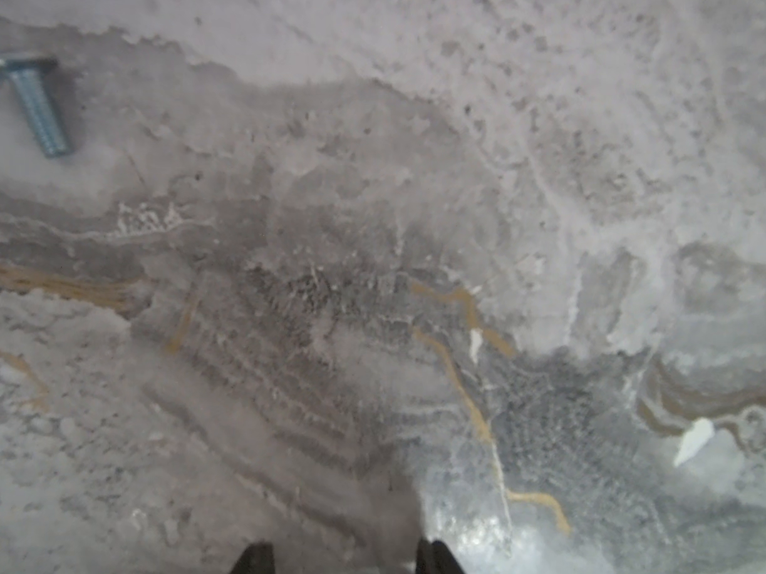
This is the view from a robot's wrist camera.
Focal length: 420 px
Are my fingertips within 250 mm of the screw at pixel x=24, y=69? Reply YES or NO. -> YES
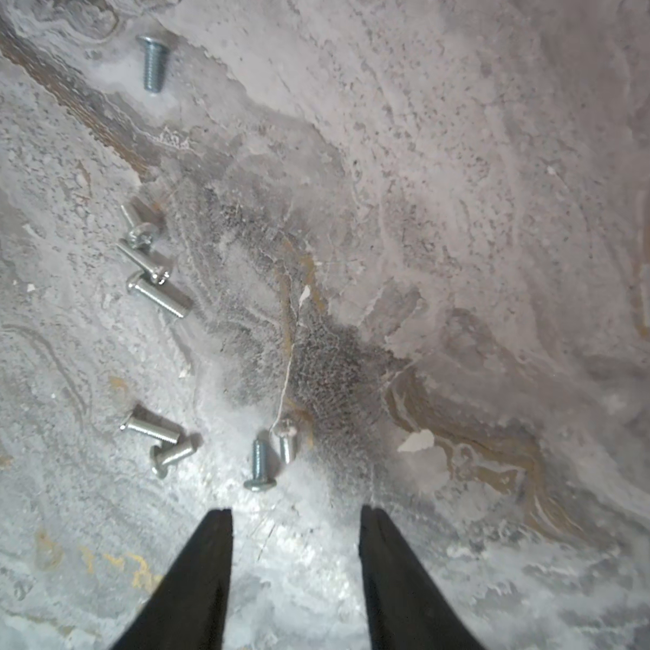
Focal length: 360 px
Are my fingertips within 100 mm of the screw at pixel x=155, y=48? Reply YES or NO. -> NO
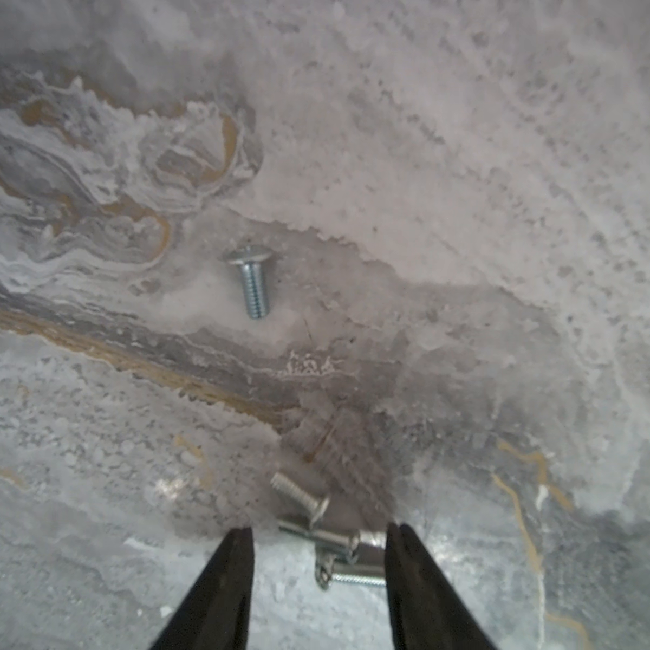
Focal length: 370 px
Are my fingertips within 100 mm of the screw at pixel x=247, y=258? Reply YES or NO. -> YES
